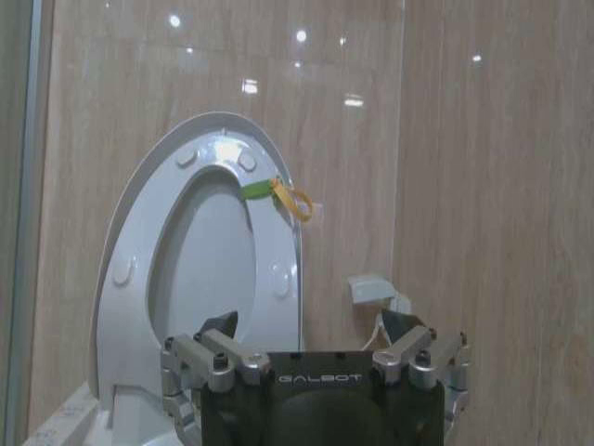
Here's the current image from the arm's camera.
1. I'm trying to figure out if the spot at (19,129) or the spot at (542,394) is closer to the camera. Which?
The spot at (542,394), by the look of it.
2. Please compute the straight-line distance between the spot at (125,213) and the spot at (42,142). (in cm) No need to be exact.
Close to 52cm.
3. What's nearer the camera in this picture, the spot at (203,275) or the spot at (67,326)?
The spot at (203,275) is closest.
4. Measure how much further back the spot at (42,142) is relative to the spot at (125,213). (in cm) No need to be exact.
It's 28cm farther away.
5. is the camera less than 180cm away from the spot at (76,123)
yes
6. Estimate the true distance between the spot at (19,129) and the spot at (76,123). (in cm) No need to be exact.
13cm or so.
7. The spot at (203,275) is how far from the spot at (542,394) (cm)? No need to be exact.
approx 57cm
